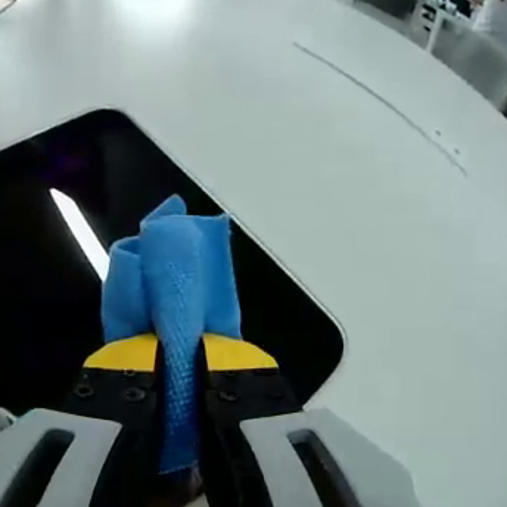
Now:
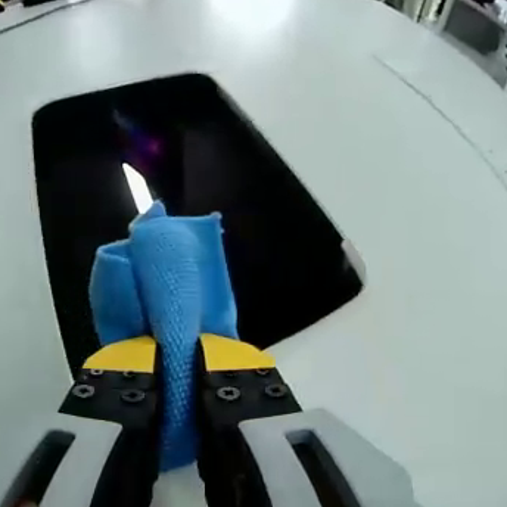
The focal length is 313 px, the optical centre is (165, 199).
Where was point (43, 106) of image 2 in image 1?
out of view
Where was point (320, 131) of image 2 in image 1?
[259, 154]
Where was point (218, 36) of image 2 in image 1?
[126, 49]
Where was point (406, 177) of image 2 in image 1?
[359, 188]
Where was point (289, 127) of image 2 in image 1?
[223, 156]
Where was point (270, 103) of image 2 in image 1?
[196, 128]
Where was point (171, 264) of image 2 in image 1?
moved
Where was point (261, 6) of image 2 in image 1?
[169, 5]
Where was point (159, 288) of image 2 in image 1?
moved
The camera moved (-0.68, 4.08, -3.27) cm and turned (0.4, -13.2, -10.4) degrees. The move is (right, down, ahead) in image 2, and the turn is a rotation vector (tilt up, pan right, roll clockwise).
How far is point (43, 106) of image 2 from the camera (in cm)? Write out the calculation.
Match in image 1: out of view, so can't triangulate
Depth ~ 24.1 cm
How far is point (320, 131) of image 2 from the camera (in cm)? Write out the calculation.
Match in image 1: (259, 154)
Lens distortion: too large to triangulate
Depth ~ 22.6 cm
